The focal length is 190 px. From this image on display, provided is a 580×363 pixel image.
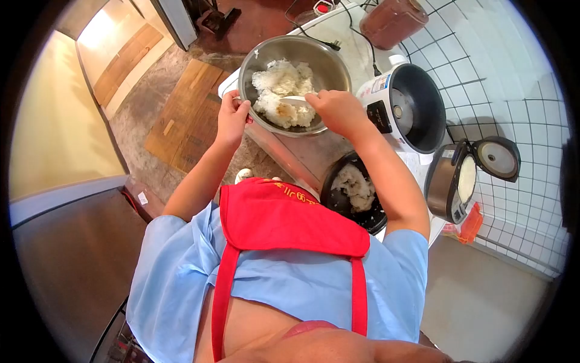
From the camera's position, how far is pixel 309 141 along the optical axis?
1.609 ft

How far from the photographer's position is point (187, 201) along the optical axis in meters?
0.31

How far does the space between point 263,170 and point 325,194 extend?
93.4cm

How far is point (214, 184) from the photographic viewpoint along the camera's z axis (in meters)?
0.33

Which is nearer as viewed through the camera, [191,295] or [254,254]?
[191,295]

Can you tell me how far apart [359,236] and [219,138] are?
1.000 feet

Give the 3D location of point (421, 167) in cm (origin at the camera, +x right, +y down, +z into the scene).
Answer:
(49.9, -6.7, 58.6)

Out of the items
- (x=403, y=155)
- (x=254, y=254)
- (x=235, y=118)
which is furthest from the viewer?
(x=403, y=155)

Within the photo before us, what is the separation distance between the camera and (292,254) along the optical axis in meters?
0.22

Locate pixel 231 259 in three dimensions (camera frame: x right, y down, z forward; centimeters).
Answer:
(-6.7, 8.3, 18.6)

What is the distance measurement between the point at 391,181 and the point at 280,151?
31.4 centimetres

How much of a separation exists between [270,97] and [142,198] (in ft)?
4.30

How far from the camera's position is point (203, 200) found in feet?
1.06

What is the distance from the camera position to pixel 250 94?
45.4cm

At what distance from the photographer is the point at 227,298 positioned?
15.3cm

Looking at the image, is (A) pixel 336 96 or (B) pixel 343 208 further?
(B) pixel 343 208

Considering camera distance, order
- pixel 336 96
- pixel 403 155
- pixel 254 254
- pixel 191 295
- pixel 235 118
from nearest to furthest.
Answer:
1. pixel 191 295
2. pixel 254 254
3. pixel 336 96
4. pixel 235 118
5. pixel 403 155

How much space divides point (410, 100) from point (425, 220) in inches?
14.80

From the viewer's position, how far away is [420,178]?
23.25 inches

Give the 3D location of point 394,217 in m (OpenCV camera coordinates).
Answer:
(0.182, 0.057, 0.291)

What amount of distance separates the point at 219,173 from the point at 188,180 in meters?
0.06

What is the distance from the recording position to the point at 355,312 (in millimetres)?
162

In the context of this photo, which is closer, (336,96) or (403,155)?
(336,96)
